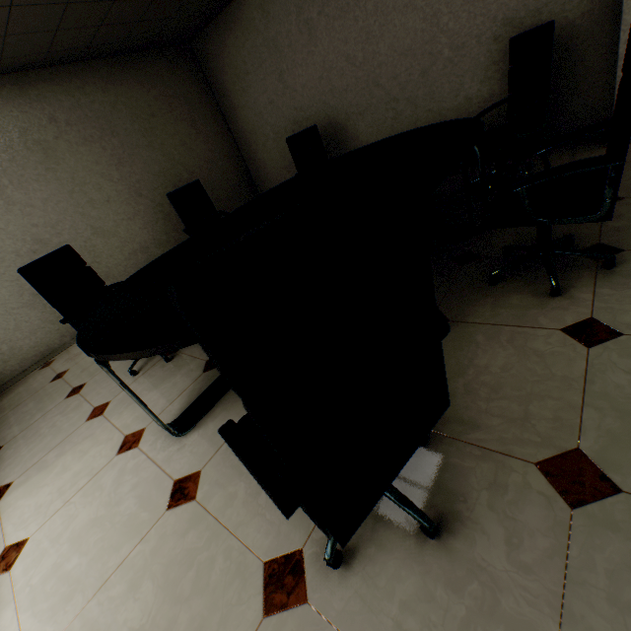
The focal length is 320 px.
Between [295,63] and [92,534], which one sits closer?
[92,534]

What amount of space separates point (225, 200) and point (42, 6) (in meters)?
3.26

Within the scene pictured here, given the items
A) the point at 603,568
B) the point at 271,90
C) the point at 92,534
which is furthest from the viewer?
the point at 271,90

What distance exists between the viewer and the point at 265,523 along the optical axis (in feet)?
4.33

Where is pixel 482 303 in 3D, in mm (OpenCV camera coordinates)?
(1014, -75, 1915)

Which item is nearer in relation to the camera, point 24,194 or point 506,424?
point 506,424

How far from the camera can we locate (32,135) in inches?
156

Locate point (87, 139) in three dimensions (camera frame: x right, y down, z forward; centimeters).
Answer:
(-316, -244, 437)

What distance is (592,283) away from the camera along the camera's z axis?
1.71 metres

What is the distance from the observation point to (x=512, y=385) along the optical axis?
1.40 metres

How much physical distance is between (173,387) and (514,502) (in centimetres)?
227

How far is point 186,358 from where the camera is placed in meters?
2.78

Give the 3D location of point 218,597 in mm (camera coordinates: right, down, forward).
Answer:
(-357, 1037, 1158)

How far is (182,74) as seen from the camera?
5270 millimetres

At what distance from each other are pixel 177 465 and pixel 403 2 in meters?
4.98

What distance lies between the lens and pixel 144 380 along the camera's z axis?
2748 millimetres

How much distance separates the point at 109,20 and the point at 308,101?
254 centimetres

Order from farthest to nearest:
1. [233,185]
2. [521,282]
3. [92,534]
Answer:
[233,185] > [521,282] > [92,534]

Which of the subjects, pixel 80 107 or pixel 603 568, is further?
pixel 80 107

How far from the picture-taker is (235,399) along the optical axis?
2057mm

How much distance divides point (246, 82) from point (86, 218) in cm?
332

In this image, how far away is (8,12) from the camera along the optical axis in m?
2.82

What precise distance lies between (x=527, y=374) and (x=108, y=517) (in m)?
2.20
